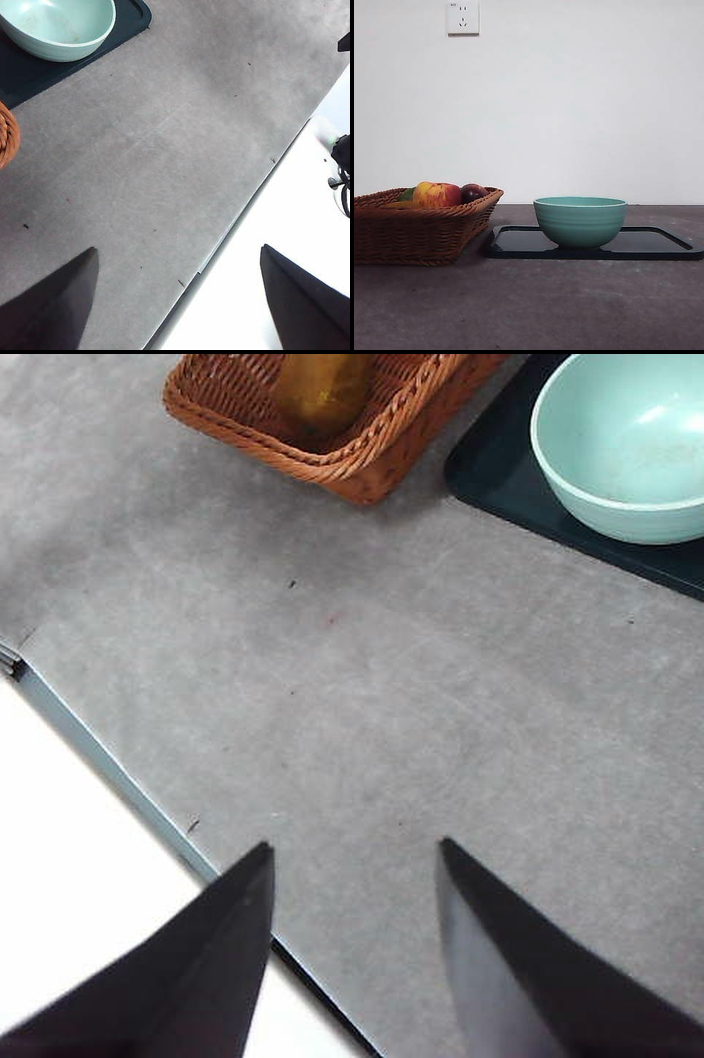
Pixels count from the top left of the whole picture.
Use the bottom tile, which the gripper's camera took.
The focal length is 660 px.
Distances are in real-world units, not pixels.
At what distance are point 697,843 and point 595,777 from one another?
47 mm

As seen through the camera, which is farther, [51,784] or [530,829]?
[51,784]

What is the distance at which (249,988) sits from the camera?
0.339ft

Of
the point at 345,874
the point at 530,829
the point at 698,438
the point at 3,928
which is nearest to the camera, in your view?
the point at 530,829

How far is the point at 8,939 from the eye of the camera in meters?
0.369

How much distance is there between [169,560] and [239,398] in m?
0.125

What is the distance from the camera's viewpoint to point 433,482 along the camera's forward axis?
1.326 ft

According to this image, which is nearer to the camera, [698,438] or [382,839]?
[382,839]

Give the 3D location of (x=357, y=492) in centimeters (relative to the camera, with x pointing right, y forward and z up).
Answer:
(0.3, 39.7, 12.8)

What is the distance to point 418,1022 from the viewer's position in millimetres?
279

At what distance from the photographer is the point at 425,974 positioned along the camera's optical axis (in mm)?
286

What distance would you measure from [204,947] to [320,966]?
23.7 centimetres

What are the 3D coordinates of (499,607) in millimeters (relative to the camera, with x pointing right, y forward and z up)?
(78, 350, 52)

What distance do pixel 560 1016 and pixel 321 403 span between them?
40.5 centimetres

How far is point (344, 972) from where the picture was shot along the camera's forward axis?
0.980 feet

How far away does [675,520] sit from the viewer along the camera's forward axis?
0.280 meters

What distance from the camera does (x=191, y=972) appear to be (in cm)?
7.9
